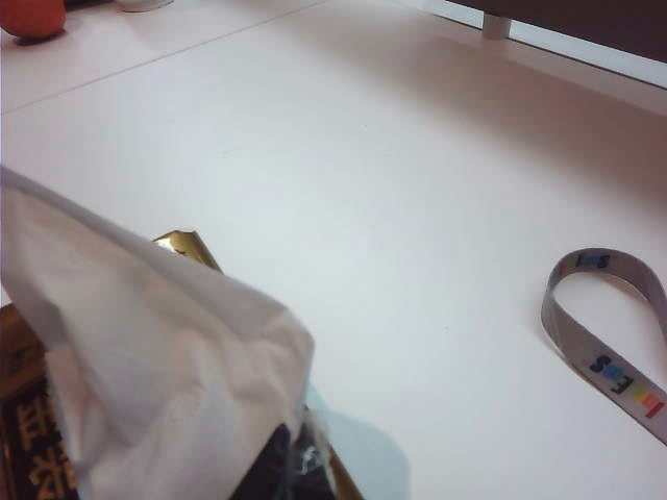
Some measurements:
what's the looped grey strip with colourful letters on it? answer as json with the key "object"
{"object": "lanyard"}
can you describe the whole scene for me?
a white tabletop fills most of the view, with a crumpled white tissue at the lower left lying over a black and gold package. a looped grey strap with colourful lettering sits on the right. at the top left there's part of a reddish-orange object and the bottom of something pale, and a dark panel runs along the top right.
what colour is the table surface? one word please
white
How far back from the lens is the grey lanyard near (x=610, y=360)? I need it in cm.
approx. 18.4 cm
